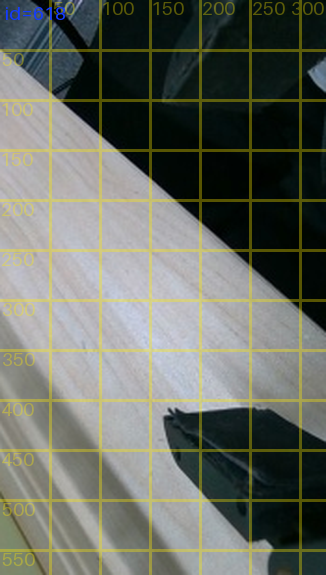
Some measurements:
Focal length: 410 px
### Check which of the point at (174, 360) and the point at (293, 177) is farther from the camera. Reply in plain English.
The point at (293, 177) sits farther back.

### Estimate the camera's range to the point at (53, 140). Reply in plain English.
Close to 16.5 cm.

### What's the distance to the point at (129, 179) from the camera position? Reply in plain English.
That's 14.5 cm.

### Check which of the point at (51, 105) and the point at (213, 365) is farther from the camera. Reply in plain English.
Looks like the point at (51, 105).

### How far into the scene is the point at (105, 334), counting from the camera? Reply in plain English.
I'd estimate 13.9 cm.

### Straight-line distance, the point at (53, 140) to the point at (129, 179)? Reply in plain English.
About 4.4 cm.

